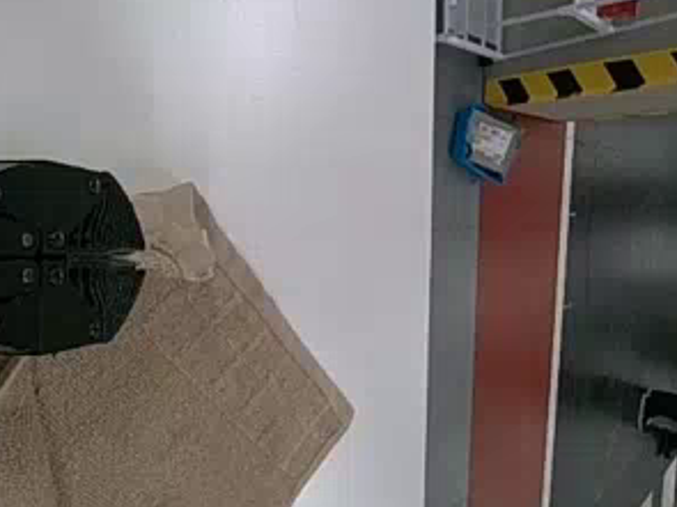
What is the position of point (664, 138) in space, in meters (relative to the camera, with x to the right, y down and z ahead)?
(2.513, -0.888, 3.969)

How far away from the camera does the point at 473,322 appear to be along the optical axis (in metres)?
2.129

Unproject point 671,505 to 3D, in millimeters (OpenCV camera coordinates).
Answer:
(3465, 2639, 5330)

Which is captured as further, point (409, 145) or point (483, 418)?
point (483, 418)

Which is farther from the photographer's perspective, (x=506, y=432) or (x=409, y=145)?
(x=506, y=432)

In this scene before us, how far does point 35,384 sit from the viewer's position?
0.740ft

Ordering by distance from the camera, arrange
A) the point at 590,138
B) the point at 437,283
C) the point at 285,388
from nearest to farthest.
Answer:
the point at 285,388 → the point at 437,283 → the point at 590,138

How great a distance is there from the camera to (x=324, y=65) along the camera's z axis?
33.7 centimetres

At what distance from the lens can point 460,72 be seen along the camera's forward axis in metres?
1.885

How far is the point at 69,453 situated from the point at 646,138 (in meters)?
4.209

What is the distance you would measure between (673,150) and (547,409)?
106.02 inches

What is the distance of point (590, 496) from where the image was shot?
136.78 inches

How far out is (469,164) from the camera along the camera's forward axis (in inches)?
74.39

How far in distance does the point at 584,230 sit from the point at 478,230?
1203 mm

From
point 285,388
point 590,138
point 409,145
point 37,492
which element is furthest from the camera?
point 590,138

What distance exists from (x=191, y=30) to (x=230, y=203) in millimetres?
97

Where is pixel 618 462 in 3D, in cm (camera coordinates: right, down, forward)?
(212.5, 159.2, 386.8)

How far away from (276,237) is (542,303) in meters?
2.565

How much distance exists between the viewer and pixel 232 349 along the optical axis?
30.4cm

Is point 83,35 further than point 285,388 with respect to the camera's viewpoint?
No

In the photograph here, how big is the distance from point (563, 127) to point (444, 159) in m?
1.114

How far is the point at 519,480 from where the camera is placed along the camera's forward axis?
103.02 inches

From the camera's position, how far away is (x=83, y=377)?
0.241 m
